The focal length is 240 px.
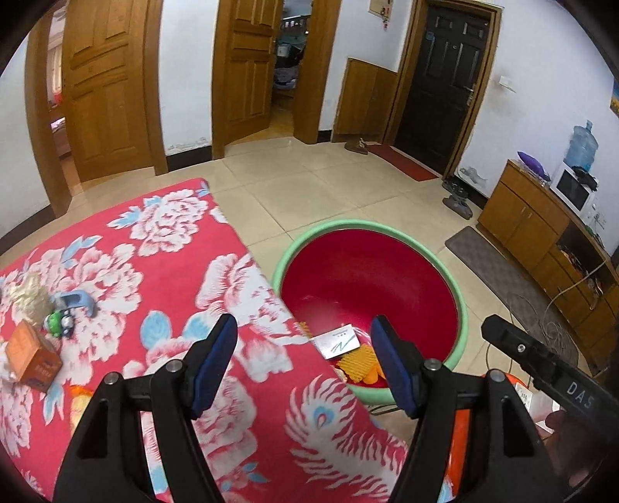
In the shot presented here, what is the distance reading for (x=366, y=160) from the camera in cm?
193.9

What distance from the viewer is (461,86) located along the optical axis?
147.8cm

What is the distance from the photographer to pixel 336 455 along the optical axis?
0.123m

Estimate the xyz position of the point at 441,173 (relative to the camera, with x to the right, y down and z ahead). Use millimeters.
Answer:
(1400, -862, 2088)

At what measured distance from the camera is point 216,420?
131mm

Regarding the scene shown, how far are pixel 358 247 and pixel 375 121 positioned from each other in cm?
242.0

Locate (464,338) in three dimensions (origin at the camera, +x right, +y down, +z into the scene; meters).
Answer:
(0.175, 0.091, 0.210)

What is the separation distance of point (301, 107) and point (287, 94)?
1.409 meters

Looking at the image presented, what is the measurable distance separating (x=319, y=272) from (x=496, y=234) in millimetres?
1627

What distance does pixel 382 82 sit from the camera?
1842 millimetres

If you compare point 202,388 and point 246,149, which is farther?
point 246,149

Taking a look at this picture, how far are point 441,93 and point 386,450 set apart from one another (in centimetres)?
270.7

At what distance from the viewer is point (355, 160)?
1890 millimetres

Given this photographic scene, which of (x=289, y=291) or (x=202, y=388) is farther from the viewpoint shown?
(x=289, y=291)

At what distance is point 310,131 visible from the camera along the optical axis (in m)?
1.960

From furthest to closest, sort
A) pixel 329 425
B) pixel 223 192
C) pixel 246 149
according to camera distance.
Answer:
pixel 246 149, pixel 223 192, pixel 329 425

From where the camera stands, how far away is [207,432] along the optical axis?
123mm

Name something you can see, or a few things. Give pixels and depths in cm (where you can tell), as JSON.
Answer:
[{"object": "floral cloth", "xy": [174, 271], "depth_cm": 21.8}, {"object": "orange box", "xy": [33, 358]}]
